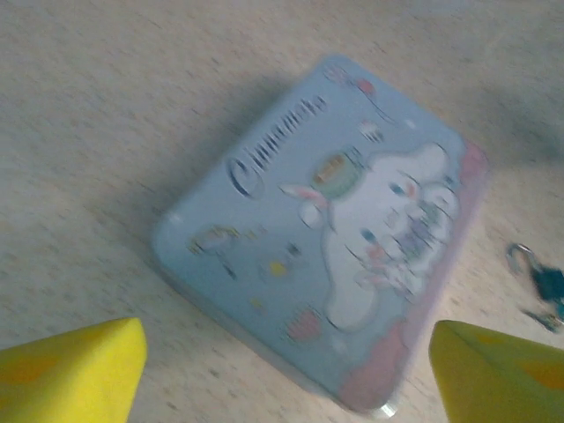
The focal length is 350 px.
find the forward offset of the padlock at (548,282) from the fingertips along the gripper's axis
The padlock at (548,282): 15.9 cm.
Gripper needs to go left or right to reach the padlock at (548,282)?
Confirmed: right.
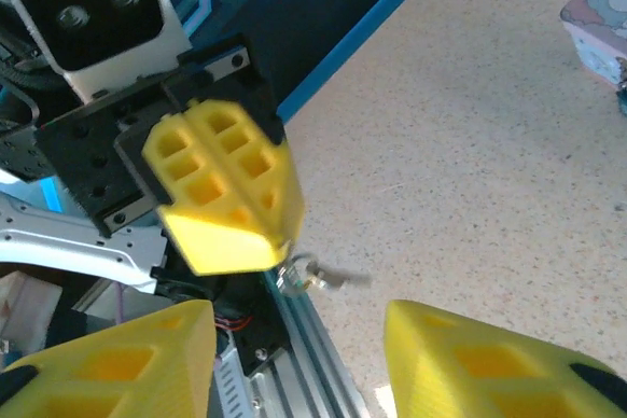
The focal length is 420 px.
find the forward offset of the tin at (605,35) from the fingertips along the gripper's axis
The tin at (605,35): 27.9 cm.
Gripper needs to go left or right to reach the tin at (605,35)?
Confirmed: right.
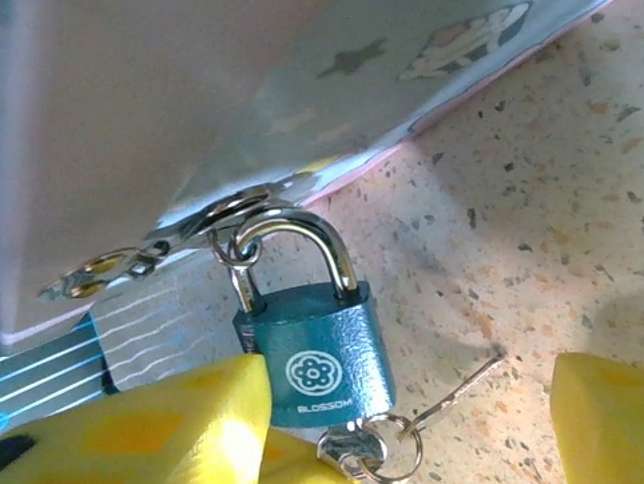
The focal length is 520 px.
Gripper needs to go left or right to reach the padlock at (310,357)?
Confirmed: left.
